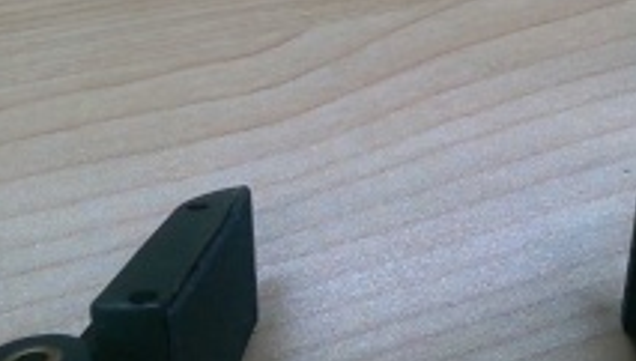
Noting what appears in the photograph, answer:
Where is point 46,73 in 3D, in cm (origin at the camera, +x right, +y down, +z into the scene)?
(-5.5, -2.2, 13.9)

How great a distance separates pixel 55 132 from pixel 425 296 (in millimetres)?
78

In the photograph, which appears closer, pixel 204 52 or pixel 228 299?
pixel 228 299

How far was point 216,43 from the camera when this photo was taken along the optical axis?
14.0 centimetres

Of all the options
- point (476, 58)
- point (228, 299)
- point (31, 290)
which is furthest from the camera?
point (476, 58)

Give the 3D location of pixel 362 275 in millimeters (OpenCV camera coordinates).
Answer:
(8, 16, 110)

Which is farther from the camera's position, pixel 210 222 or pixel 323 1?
pixel 323 1

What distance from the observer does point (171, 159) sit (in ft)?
0.41

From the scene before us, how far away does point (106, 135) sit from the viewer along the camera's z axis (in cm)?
12.9

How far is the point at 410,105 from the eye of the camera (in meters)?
0.13

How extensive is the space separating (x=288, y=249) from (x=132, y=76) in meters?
0.05

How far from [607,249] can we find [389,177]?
41mm

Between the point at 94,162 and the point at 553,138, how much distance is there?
0.09m

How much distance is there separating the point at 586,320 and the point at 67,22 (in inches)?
4.80

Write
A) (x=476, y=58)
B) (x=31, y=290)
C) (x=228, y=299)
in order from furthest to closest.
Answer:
(x=476, y=58)
(x=31, y=290)
(x=228, y=299)

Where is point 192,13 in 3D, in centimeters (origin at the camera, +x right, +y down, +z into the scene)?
(-2.7, -3.7, 14.6)

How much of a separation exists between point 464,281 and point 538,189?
24 mm

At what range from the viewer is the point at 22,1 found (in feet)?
0.49

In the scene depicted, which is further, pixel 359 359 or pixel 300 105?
pixel 300 105

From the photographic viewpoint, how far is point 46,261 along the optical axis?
11.6 cm

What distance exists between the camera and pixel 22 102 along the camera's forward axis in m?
0.14

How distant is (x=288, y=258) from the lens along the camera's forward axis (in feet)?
0.37

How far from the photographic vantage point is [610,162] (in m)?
0.12
